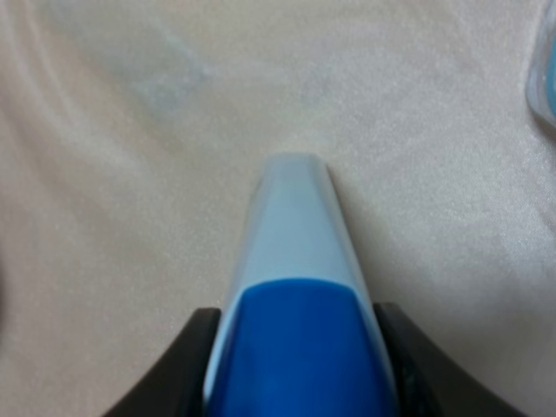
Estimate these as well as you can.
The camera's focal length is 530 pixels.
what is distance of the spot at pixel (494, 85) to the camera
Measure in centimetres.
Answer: 20.1 centimeters
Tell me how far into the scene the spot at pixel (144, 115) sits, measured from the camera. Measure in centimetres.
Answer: 21.6 centimeters
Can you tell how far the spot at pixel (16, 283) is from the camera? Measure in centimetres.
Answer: 24.5 centimeters
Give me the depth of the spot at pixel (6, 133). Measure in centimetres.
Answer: 22.4 centimeters
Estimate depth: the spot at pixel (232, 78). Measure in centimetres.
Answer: 20.9 centimeters
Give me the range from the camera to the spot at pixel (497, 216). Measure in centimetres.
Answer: 21.5 centimeters
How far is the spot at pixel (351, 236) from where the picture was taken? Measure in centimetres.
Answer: 22.3 centimeters
